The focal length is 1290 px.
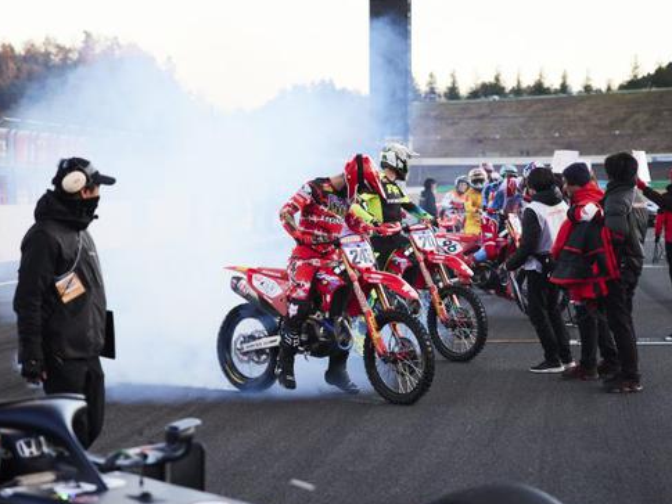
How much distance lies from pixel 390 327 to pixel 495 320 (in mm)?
6967

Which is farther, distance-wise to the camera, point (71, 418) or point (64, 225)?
point (64, 225)

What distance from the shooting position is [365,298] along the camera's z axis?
1000 cm

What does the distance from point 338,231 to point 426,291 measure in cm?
283

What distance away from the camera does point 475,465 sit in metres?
7.70

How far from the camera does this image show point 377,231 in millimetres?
10716

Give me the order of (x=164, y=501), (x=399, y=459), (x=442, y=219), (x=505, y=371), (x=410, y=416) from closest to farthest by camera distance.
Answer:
1. (x=164, y=501)
2. (x=399, y=459)
3. (x=410, y=416)
4. (x=505, y=371)
5. (x=442, y=219)

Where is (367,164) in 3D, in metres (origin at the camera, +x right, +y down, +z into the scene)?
(0.26, -0.72, 10.62)

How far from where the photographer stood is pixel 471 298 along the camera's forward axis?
484 inches

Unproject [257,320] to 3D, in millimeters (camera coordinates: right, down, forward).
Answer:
(-652, 566, 10686)

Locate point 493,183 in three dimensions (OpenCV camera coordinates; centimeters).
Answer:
(224, -97, 1834)

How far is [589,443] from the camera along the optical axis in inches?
331

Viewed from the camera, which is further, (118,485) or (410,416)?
(410,416)

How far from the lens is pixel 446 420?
9.27m

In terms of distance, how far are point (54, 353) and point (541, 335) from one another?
623cm

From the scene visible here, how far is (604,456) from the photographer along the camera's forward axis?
8.01m

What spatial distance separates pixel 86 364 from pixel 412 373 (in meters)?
3.69

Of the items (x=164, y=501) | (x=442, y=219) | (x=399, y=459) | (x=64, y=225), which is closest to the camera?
(x=164, y=501)

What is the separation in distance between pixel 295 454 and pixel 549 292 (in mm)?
4652

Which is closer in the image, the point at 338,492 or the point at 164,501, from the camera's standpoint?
the point at 164,501

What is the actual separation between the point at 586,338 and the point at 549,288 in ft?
2.92

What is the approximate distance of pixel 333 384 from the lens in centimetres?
1058

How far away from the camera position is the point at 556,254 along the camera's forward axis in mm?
11085
